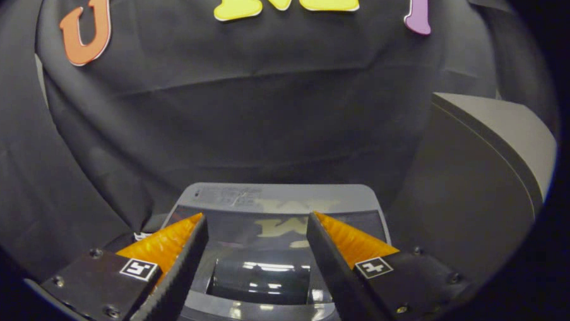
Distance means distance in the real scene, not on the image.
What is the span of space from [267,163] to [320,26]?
0.420 m

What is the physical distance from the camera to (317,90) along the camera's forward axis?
440 mm

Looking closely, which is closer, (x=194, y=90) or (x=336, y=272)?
(x=336, y=272)

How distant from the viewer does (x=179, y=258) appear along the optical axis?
0.088m

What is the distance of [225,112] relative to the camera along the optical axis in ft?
1.517

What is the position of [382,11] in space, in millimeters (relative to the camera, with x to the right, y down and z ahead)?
(248, -376, 300)

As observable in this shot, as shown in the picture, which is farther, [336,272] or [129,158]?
[129,158]

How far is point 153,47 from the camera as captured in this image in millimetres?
326

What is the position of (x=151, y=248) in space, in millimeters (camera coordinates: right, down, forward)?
(-74, 63, 89)

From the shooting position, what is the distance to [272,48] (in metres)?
0.369

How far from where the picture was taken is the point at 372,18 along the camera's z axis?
316 mm

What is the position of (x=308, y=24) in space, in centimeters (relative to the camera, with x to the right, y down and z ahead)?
(6.1, -32.2, 33.3)

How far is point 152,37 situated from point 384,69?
0.569 metres

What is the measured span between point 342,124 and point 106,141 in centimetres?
72.5

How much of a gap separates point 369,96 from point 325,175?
281mm

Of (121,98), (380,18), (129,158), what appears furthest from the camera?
(129,158)

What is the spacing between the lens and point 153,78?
1.255ft

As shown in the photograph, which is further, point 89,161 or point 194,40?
point 89,161

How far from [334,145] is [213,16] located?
0.468 m

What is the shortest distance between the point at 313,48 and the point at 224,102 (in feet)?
0.825

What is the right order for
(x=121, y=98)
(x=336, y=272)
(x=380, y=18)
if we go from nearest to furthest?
(x=336, y=272)
(x=380, y=18)
(x=121, y=98)

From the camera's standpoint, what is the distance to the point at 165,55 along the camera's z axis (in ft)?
1.139

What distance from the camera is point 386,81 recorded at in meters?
0.429
